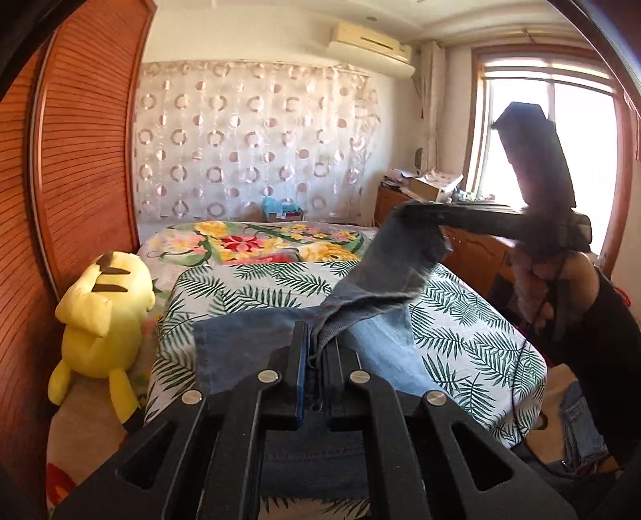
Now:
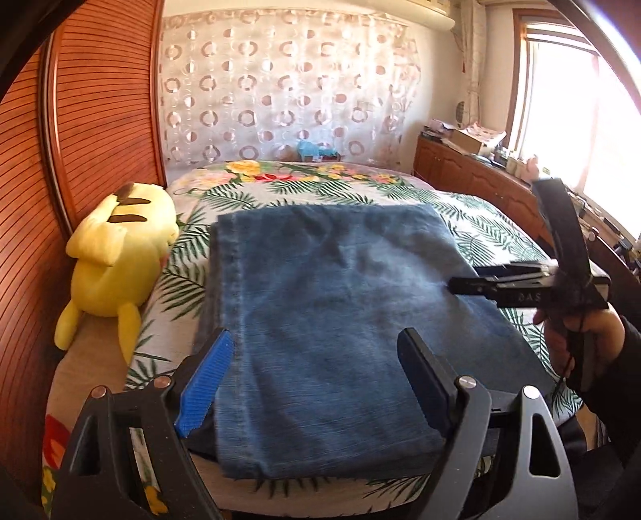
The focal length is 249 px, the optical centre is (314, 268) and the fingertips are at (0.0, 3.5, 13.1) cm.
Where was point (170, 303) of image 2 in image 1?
[168, 384]
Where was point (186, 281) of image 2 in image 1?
[178, 365]
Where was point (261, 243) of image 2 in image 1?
[234, 348]
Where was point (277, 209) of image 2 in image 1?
[244, 309]
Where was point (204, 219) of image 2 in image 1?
[183, 306]
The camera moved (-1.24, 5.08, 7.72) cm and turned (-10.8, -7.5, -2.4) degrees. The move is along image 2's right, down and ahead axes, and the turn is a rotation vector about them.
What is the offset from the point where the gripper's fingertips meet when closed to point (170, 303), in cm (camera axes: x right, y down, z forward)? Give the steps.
In image 1: (168, 384)
Lens distortion: too large to triangulate
Estimated depth: about 20.0 cm
Right of the camera: about -13.2 cm
Down from the camera: about 3.2 cm
Offset = (right, down, depth) - fingertips = (-13.2, 3.2, 20.0) - (0.0, 3.5, 13.1) = (-13.2, -0.3, 6.9) cm
Between the fingers? no
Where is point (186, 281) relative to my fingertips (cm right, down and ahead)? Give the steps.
In image 1: (178, 365)
Lens distortion: too large to triangulate
Estimated depth: about 22.6 cm
Right of the camera: about -12.8 cm
Down from the camera: about 1.3 cm
Offset = (right, down, depth) - fingertips = (-12.8, 1.3, 22.6) - (0.0, 3.5, 13.1) = (-12.8, -2.2, 9.5) cm
Between the fingers? no
